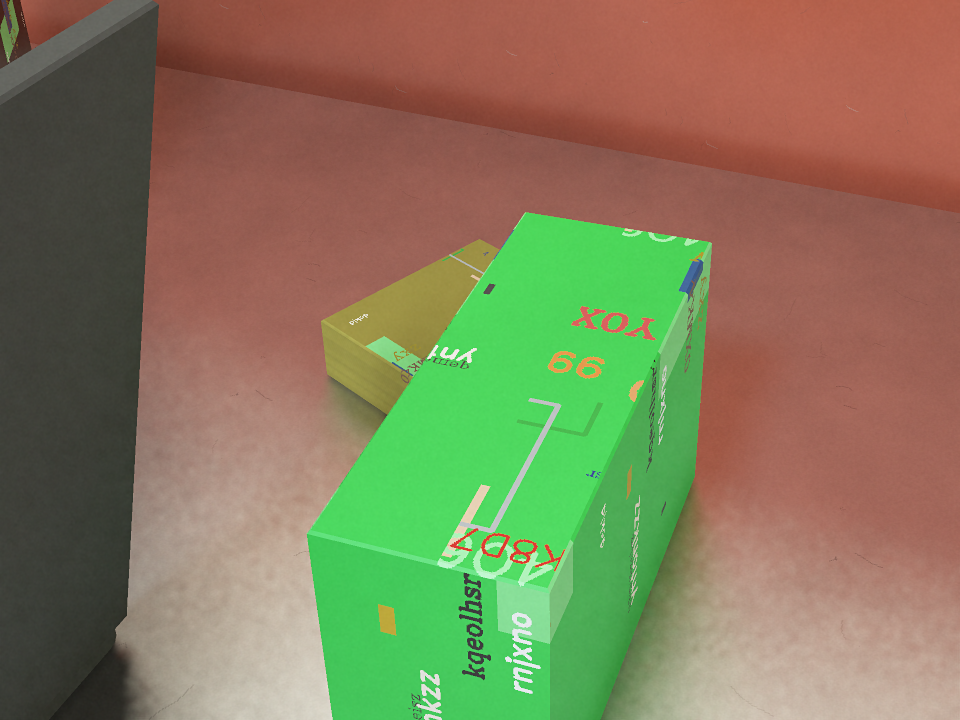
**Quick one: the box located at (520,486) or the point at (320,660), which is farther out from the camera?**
The point at (320,660).

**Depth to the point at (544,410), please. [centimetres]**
39.3 cm.

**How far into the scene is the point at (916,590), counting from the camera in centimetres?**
47.2 cm.

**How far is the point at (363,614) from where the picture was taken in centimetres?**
36.8 cm.

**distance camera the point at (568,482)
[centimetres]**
36.9 cm.

